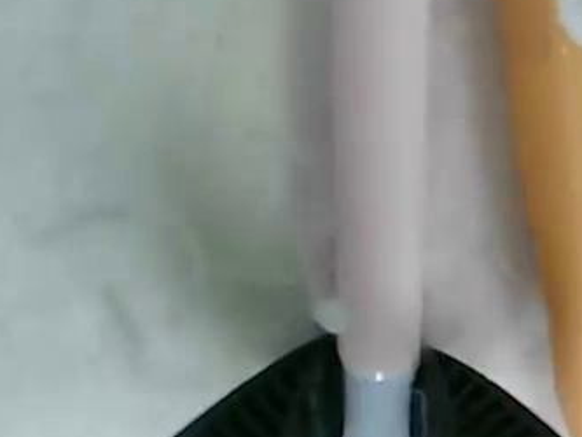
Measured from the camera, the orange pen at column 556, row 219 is 5 inches away.
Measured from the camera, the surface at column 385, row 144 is 5 inches away.
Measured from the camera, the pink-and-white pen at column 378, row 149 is 5 inches away.
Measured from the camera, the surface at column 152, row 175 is 5 inches away.
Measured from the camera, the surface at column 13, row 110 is 5 inches away.
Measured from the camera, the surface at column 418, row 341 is 5 inches away.
